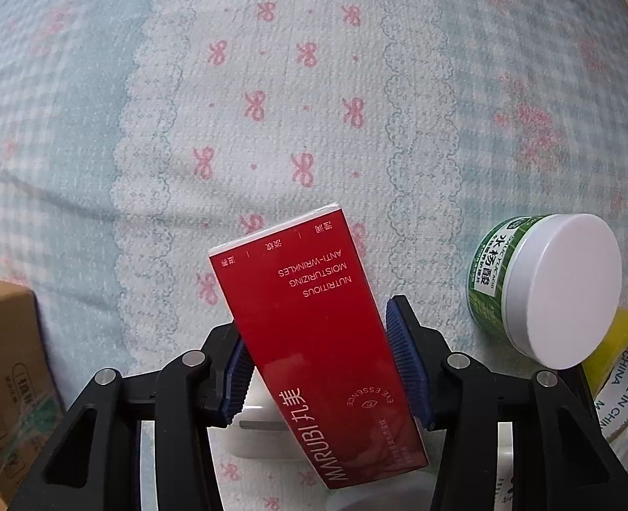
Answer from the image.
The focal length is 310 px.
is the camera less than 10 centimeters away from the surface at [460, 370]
Yes.
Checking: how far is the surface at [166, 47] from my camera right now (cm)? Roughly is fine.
Approx. 13 centimeters.
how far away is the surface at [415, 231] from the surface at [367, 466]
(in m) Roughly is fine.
Approx. 0.11 meters.
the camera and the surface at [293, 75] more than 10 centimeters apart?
Yes.
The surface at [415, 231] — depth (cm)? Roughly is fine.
Approx. 14 centimeters.
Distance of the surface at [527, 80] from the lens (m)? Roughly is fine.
Approx. 0.13 meters.
